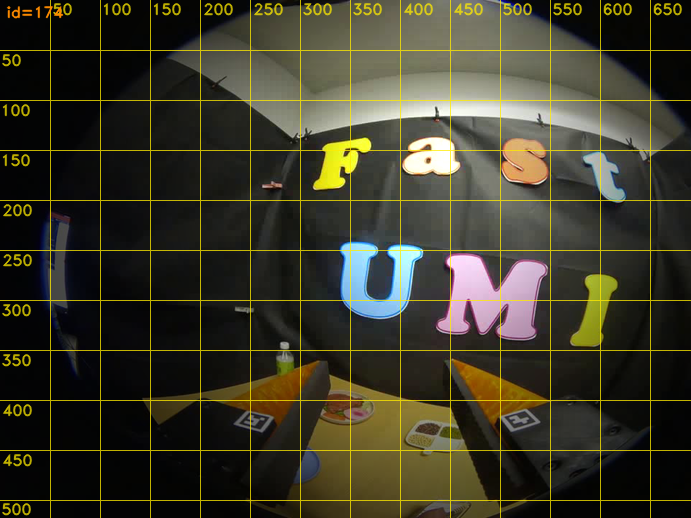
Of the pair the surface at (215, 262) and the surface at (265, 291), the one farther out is the surface at (265, 291).
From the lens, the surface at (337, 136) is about 43 inches away.
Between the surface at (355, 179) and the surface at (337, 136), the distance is 15 inches.
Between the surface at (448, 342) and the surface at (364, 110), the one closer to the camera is the surface at (448, 342).
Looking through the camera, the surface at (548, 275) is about 21 inches away.
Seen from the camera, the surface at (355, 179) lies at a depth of 39 inches.
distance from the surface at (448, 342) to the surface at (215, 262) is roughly 40 inches
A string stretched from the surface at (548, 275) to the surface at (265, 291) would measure 46 inches.
